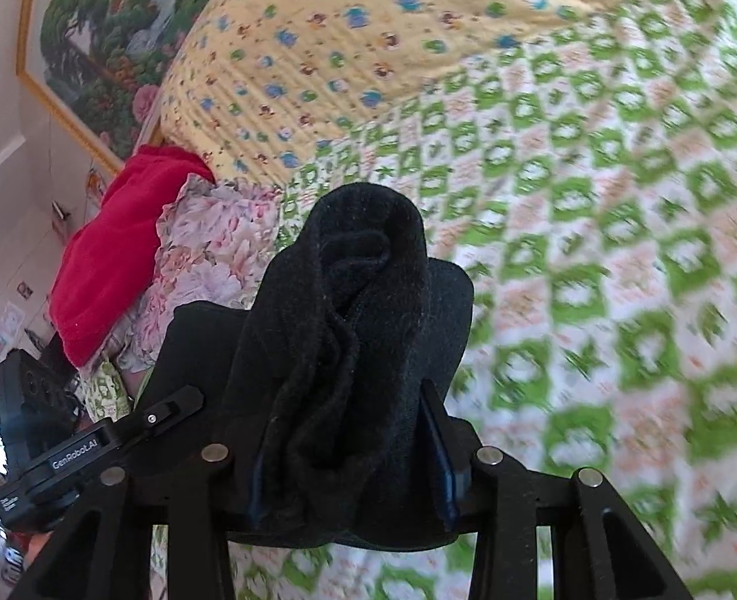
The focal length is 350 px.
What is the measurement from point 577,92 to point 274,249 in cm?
52.5

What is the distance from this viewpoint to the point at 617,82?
0.235m

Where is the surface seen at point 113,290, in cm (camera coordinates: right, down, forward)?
(-48.6, -1.7, 54.7)

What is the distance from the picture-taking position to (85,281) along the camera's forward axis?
1.722 ft

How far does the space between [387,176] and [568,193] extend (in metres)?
0.246

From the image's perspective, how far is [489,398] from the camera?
7.96 inches

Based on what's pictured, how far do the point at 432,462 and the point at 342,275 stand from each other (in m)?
0.065

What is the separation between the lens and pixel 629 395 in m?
0.141

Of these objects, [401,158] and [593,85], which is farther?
[401,158]

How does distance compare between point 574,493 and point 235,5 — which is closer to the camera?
point 574,493

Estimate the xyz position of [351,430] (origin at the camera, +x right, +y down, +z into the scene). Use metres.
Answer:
(-0.005, 0.038, 0.099)

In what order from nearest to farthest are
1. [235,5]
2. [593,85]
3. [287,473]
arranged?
[287,473]
[593,85]
[235,5]

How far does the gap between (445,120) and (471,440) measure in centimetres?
40.3

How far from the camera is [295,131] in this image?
56.5cm

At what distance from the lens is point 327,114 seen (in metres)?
0.526

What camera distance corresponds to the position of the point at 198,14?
1.959 ft

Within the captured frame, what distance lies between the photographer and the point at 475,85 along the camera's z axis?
14.12 inches

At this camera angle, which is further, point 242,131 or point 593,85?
point 242,131

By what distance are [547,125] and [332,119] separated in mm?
363

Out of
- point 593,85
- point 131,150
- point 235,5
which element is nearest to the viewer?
point 593,85

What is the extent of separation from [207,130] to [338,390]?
0.696 metres

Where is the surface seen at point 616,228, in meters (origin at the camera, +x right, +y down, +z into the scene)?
(0.176, -0.050, 0.201)

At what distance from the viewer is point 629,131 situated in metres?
0.224
